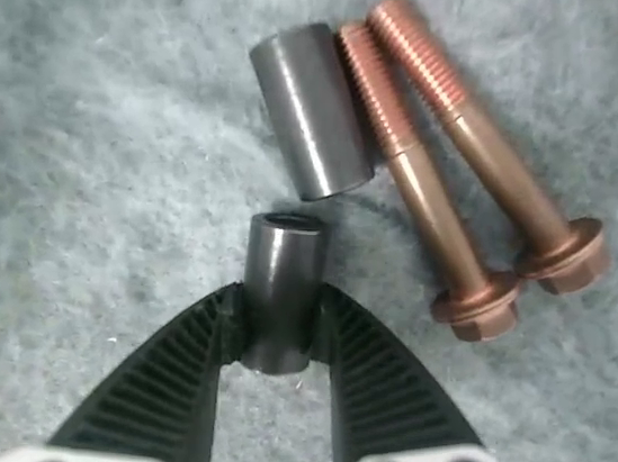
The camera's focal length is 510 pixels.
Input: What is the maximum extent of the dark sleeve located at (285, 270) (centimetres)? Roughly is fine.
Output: 4 centimetres
